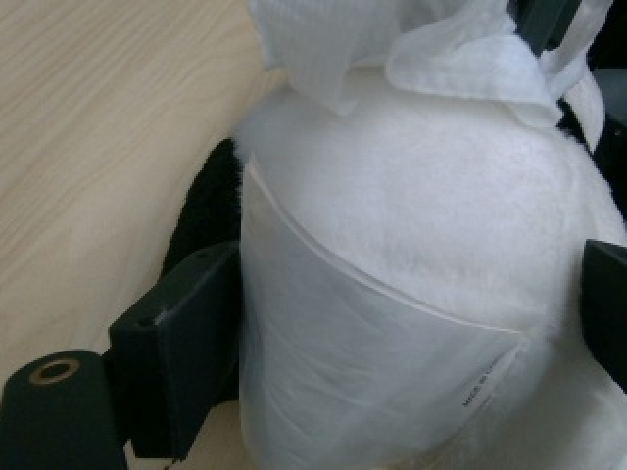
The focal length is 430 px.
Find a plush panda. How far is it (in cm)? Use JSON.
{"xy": [430, 226], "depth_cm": 8.0}
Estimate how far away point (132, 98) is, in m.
0.222
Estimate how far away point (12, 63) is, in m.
0.211
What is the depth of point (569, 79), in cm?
12.6
